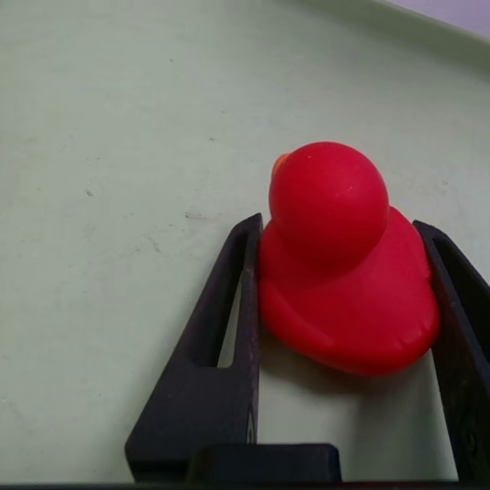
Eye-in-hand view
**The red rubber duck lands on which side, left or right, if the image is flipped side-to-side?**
Left.

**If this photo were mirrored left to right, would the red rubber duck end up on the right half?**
No.

